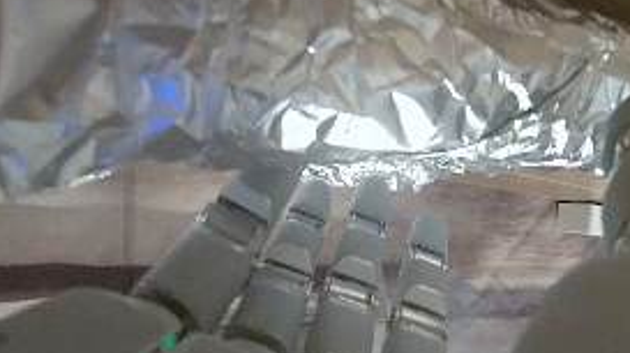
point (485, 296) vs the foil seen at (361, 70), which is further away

point (485, 296)

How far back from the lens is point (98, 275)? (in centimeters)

approx. 58.2 centimeters

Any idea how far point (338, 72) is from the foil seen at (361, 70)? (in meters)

approx. 0.005 meters

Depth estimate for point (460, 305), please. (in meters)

approx. 0.717 meters

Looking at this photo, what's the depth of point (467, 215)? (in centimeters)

approx. 75.1 centimeters

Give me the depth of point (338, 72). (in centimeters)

approx. 11.1 centimeters

